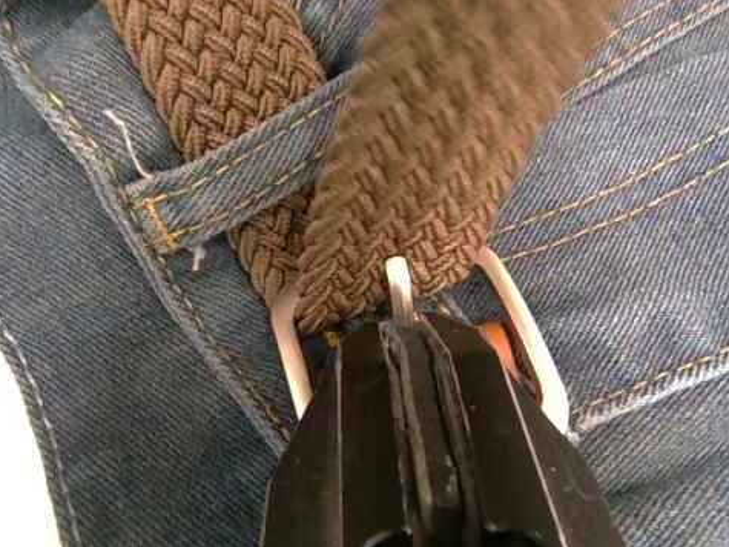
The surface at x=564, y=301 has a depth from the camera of 10.8 cm.
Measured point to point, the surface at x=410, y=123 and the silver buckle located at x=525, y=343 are 4.0 cm apart.
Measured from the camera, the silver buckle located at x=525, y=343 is 9.2 cm away.
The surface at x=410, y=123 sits 7.2 cm from the camera.
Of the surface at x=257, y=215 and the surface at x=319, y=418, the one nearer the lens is the surface at x=319, y=418.
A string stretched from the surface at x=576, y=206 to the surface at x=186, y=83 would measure 7.4 cm.
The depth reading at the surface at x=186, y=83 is 10.2 cm.
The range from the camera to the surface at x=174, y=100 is 10.2 cm.
